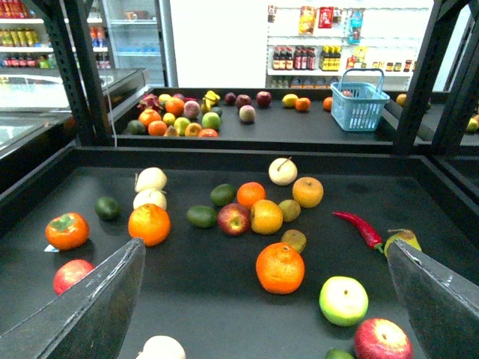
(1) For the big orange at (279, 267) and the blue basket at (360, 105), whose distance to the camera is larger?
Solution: the blue basket
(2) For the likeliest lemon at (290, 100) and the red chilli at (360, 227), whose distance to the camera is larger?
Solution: the likeliest lemon
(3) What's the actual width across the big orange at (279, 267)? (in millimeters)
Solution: 96mm
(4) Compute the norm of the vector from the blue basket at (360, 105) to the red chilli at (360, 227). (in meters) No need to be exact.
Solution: 0.82m
